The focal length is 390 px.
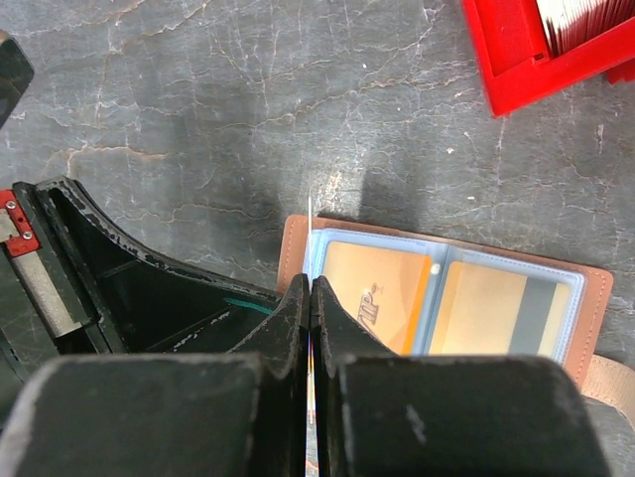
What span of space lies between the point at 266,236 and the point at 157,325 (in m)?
0.088

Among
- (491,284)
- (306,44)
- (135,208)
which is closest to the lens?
(491,284)

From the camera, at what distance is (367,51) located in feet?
0.662

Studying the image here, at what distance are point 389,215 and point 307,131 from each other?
0.065 meters

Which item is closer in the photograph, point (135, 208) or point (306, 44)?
point (306, 44)

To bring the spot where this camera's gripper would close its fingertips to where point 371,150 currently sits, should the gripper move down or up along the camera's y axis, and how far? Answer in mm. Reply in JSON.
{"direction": "up", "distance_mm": 65}

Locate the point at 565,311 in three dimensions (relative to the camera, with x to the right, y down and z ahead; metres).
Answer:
(0.117, 0.033, 0.180)

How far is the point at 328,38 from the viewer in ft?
0.678

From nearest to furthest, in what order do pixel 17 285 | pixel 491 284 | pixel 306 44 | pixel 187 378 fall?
pixel 187 378, pixel 17 285, pixel 491 284, pixel 306 44

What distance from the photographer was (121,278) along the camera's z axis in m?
0.151

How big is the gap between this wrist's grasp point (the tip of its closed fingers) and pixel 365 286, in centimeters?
5.6

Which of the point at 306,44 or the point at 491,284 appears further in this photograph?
the point at 306,44

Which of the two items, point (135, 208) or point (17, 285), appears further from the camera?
point (135, 208)

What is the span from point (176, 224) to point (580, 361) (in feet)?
0.774

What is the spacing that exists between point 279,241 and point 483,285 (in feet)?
0.370

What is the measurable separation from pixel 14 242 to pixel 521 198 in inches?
8.13

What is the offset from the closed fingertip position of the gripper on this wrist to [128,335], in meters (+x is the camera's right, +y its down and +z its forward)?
(-0.071, 0.019, 0.001)

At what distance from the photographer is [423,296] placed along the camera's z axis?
0.197 metres

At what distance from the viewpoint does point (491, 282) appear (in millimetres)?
188

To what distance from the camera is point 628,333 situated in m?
0.183

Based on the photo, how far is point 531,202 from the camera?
188 millimetres

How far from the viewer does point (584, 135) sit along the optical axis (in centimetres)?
17.8

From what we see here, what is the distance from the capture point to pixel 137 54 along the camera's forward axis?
24.2 cm

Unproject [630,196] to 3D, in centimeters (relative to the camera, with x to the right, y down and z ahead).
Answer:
(14.4, -2.0, 17.6)

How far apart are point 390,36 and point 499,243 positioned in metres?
0.119

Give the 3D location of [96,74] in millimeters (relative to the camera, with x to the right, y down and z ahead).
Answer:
(-144, -109, 253)

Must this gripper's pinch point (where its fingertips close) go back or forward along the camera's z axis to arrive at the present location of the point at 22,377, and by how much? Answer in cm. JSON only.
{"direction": "back", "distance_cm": 3.2}
